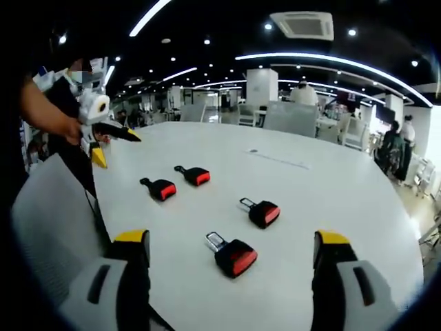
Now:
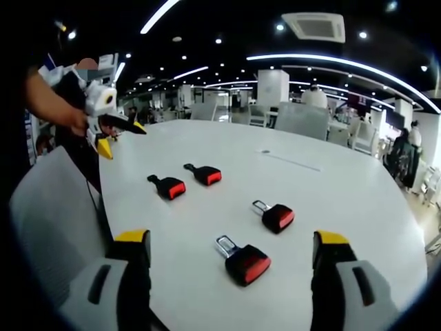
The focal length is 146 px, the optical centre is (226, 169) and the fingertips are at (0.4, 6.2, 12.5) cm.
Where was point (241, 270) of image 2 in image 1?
[229, 262]
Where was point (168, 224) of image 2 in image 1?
[161, 223]
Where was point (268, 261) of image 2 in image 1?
[255, 253]
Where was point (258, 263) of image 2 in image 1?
[245, 256]
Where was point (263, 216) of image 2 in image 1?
[250, 213]
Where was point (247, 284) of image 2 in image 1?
[236, 276]
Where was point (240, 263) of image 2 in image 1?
[228, 256]
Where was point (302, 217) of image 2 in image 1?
[290, 213]
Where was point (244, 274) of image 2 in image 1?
[232, 266]
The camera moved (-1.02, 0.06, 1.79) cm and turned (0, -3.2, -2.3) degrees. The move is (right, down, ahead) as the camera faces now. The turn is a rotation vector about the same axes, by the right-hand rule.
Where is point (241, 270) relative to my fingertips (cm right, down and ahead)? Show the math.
Same point in image 1: (229, 262)
Lens distortion: too large to triangulate
Estimated depth ≈ 14.8 cm
Right of the camera ≈ 1.8 cm
Down from the camera ≈ 12.5 cm
Offset = (right, down, depth) - fingertips = (1.8, 12.5, 14.8) - (0.4, 6.2, 12.5) = (1.4, 6.3, 2.3) cm
Between the fingers? no
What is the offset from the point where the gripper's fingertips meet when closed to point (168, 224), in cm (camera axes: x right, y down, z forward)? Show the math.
Same point in image 1: (161, 223)
Lens distortion: too large to triangulate
Estimated depth ≈ 24.7 cm
Right of the camera ≈ -10.9 cm
Down from the camera ≈ 10.5 cm
Offset = (right, down, depth) - fingertips = (-10.9, 10.5, 24.7) - (0.4, 6.2, 12.5) = (-11.3, 4.3, 12.2) cm
Between the fingers? no
